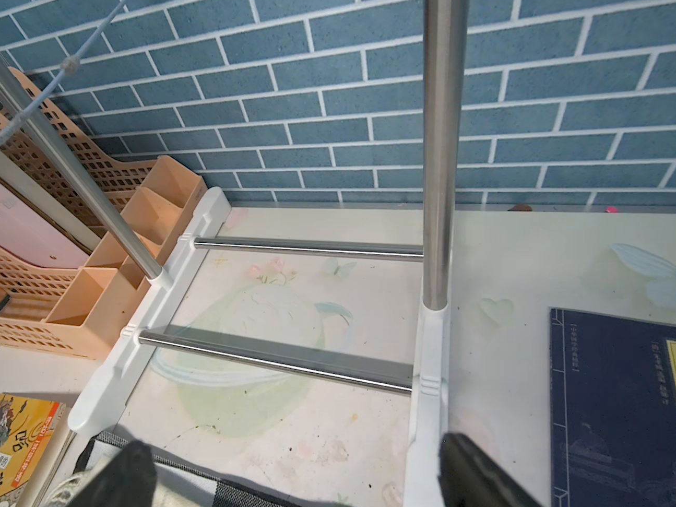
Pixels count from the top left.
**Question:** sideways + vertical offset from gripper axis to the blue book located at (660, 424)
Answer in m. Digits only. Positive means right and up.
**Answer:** (0.310, -0.164)

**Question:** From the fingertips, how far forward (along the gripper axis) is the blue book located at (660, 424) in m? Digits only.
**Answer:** 0.142

